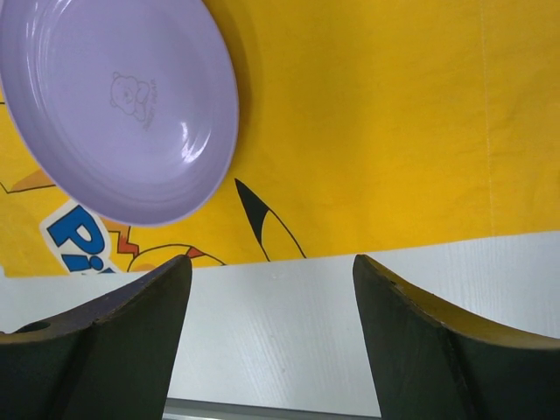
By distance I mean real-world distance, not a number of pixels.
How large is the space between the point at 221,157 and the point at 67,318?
0.184 m

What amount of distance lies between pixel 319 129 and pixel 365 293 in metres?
0.142

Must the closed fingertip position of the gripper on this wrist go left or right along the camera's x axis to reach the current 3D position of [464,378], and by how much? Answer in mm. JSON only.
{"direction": "right", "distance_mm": 38}

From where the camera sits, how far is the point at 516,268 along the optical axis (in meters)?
0.247

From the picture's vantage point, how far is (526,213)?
9.02 inches

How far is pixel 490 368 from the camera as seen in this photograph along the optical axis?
0.055m

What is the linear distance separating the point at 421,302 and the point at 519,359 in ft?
0.146

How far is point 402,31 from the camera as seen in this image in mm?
204

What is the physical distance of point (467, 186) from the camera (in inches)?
9.11

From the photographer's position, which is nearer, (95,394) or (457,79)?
(95,394)

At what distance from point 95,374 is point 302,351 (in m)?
0.293

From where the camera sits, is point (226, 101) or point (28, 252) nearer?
point (226, 101)

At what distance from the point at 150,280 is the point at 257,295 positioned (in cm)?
22.1

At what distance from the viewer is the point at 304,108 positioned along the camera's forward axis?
23.8cm

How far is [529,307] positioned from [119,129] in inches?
13.86

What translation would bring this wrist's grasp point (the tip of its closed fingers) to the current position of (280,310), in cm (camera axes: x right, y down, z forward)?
(0.4, 7.1, 17.3)

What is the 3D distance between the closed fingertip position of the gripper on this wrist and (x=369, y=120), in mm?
132

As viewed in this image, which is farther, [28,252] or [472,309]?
[28,252]

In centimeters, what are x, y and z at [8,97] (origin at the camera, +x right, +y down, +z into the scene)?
(-21.6, -9.2, 27.0)

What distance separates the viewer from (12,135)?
1.036ft

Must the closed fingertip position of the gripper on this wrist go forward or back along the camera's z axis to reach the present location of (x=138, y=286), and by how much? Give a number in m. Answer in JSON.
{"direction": "back", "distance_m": 0.047}

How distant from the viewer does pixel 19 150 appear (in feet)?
1.052

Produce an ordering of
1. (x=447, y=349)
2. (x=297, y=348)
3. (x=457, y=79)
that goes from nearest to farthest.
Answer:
(x=447, y=349) → (x=457, y=79) → (x=297, y=348)

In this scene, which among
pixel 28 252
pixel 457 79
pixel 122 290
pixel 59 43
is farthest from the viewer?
pixel 28 252

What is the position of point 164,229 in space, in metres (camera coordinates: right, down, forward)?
(-0.107, 0.015, 0.316)

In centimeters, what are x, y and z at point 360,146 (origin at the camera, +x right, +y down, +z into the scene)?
(5.6, -4.6, 23.9)

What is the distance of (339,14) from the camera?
0.685 feet
